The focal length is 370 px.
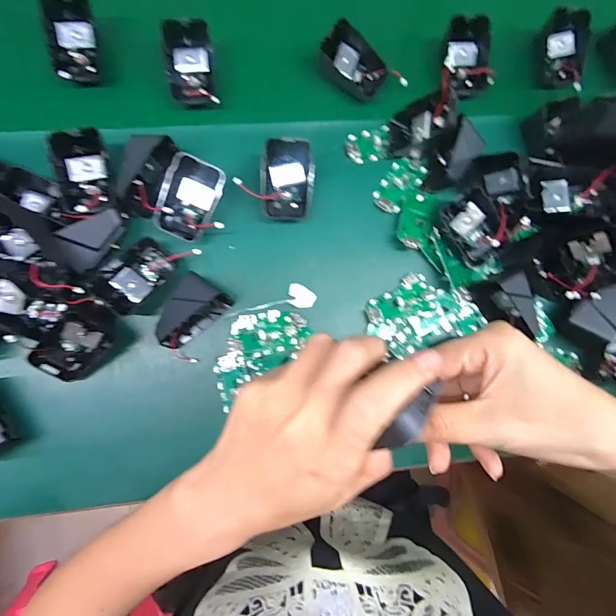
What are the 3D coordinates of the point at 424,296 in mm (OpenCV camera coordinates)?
(111, -11, 353)

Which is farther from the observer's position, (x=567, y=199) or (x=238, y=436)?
(x=567, y=199)

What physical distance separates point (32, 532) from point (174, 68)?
4.680 feet

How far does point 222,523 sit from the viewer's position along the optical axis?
0.191 m

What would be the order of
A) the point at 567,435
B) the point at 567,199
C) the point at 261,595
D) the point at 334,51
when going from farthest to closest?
1. the point at 334,51
2. the point at 567,199
3. the point at 261,595
4. the point at 567,435

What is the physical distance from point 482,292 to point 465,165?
0.121m

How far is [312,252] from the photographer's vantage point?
36.1 centimetres

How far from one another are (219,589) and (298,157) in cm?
33.8

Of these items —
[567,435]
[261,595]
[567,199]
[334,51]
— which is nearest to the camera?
[567,435]

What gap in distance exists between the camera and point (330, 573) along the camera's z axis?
245 millimetres

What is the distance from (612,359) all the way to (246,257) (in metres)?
0.376

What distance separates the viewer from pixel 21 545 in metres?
1.118

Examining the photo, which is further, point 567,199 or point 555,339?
point 555,339

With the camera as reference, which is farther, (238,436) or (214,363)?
(214,363)

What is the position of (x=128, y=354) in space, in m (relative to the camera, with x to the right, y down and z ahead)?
(-0.163, 0.043, 0.336)

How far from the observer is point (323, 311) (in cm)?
35.6

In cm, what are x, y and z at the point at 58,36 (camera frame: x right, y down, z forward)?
(-23.3, -25.4, 34.4)

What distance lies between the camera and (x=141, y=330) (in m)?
0.335

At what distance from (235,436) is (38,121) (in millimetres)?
953

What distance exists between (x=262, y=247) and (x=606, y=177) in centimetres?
30.7

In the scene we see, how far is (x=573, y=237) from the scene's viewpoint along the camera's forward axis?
0.334 m

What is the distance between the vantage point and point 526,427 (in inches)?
6.96

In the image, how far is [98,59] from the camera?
35.6cm
